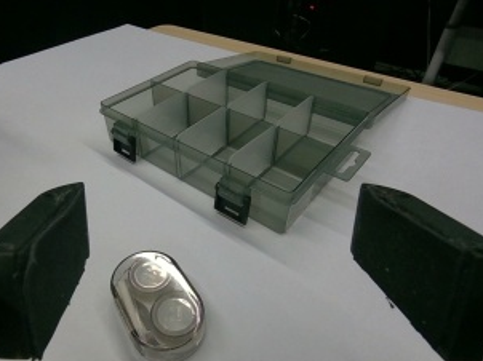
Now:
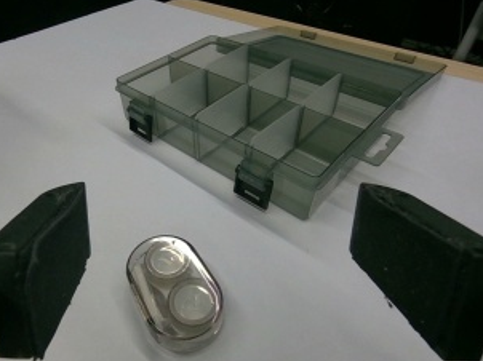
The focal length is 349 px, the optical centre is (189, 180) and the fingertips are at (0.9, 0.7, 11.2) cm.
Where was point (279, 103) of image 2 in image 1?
[256, 123]
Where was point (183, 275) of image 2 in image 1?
[165, 288]
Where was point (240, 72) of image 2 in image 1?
[219, 95]
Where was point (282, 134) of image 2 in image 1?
[259, 153]
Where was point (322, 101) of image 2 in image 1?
[296, 121]
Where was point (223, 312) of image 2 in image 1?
[204, 323]
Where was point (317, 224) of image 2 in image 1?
[294, 237]
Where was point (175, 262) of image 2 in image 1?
[157, 277]
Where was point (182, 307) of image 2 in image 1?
[164, 319]
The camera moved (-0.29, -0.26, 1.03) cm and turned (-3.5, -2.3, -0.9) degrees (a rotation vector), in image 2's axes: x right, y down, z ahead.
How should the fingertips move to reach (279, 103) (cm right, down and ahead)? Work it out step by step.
In image 1: (256, 123)
Lens distortion: small
Without the rotation = (256, 123) rotated by (3.5, 2.3, 0.9) degrees = (273, 101)
Disparity in x = 273 - 279 = -6 px, too small to triangulate
Depth ≈ 26.7 cm
Right of the camera = (x - centre x) × depth / focal length = (279 - 189) × 26.7 / 349 = 6.9 cm
Down from the camera = (y - centre y) × depth / focal length = (103 - 180) × 26.7 / 349 = -5.9 cm
Offset = (right, down, depth) - fingertips = (6.9, -5.9, 26.7) - (0.9, 0.7, 11.2) = (6.0, -6.6, 15.5) cm
Would closing now pinch that exact spot? no
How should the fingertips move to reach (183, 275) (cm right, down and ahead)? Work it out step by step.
In image 1: (165, 288)
Lens distortion: small
Without the rotation = (165, 288) rotated by (3.5, 2.3, 0.9) degrees = (178, 265)
Disparity in y = 265 - 275 = -10 px
Pixels from centre = 265 - 180 = 85 px
Depth = (focal length × move down - pixels from centre × move ahead) / disparity = (349 × (-0.26) - 85 × 1.03) / (-10) = (-90.74 - 87.55) / (-10) = -178.29 / (-10) = 17.8 cm
Right of the camera = (x - centre x) × depth / focal length = (183 - 189) × 17.8 / 349 = -0.3 cm
Down from the camera = (y - centre y) × depth / focal length = (275 - 180) × 17.8 / 349 = 4.8 cm
Offset = (right, down, depth) - fingertips = (-0.3, 4.8, 17.8) - (0.9, 0.7, 11.2) = (-1.2, 4.1, 6.6) cm
Would closing now pinch that exact spot? no
